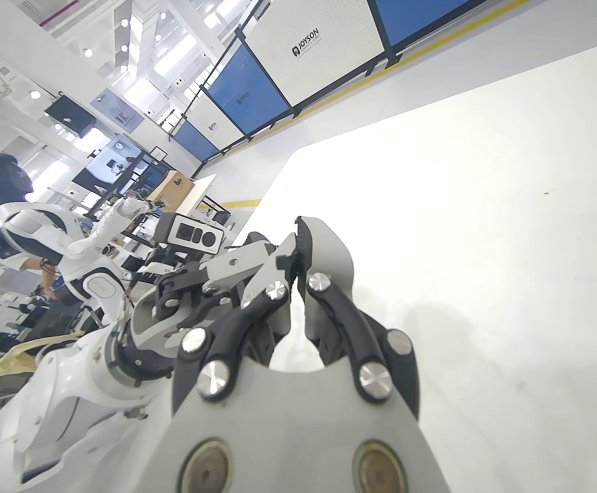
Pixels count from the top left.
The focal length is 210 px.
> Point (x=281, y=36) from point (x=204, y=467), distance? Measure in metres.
3.11
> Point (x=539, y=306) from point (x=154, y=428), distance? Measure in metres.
1.95
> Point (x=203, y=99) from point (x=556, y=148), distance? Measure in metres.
4.40
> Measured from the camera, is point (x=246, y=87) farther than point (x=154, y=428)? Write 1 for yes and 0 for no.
1
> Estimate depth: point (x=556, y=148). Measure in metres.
0.22
